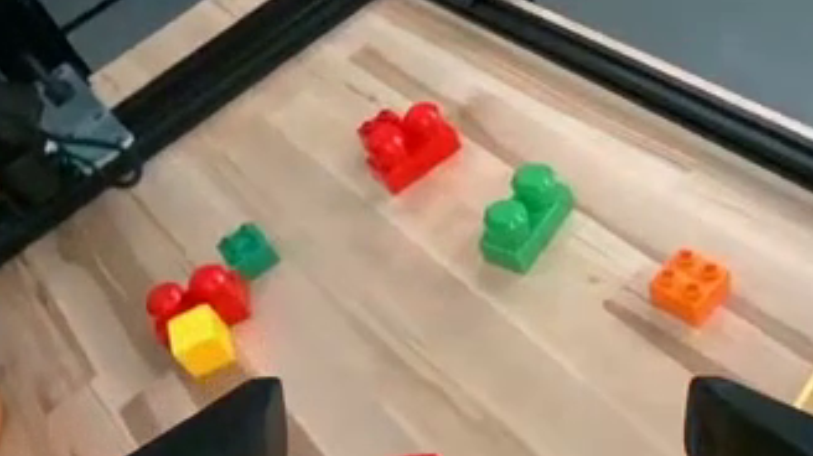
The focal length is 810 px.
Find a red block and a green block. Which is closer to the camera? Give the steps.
Red block: at (412, 142), depth ≈ 57.9 cm
Green block: at (521, 219), depth ≈ 49.2 cm
Depths: 49.2 < 57.9
Closer: green block
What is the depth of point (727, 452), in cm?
9.4
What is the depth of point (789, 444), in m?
0.082
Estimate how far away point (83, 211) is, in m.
0.684
